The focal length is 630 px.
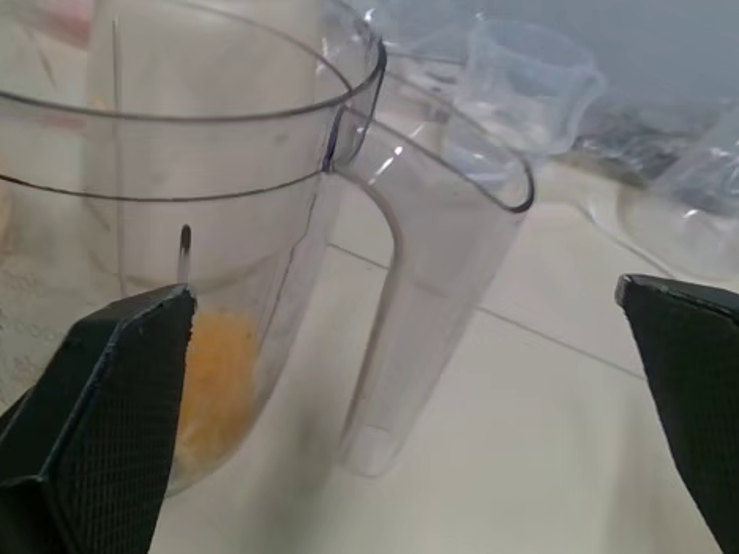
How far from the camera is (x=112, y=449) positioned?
0.067 m

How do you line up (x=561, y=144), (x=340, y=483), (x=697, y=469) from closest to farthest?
(x=697, y=469) < (x=340, y=483) < (x=561, y=144)

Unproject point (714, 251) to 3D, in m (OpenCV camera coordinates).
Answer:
(0.255, -0.019, 0.472)

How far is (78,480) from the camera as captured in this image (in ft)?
0.196

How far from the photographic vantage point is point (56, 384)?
0.212ft

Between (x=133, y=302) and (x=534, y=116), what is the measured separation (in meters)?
0.455

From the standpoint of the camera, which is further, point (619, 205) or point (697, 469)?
point (619, 205)

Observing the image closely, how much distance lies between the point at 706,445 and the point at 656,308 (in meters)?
0.021

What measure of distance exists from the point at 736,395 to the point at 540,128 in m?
0.443

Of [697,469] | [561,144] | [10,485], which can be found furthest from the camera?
[561,144]

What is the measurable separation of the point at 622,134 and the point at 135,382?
1.826 feet

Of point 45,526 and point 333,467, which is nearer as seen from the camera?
point 45,526

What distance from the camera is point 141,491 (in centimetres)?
7.5

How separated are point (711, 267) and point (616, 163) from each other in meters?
0.112

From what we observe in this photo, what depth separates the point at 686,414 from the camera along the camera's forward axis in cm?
8.6

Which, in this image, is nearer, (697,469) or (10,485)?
(10,485)

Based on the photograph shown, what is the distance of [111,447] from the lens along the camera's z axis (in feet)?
0.219

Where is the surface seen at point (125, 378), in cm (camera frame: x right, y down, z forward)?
(-2.9, 1.2, 7.1)

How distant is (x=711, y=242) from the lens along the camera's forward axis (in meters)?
0.469

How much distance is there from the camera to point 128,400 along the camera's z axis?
7.1cm

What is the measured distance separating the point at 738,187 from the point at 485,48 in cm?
20.4

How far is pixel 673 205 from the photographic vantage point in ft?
1.534

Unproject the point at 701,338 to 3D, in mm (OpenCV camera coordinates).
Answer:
(43, 8, 82)
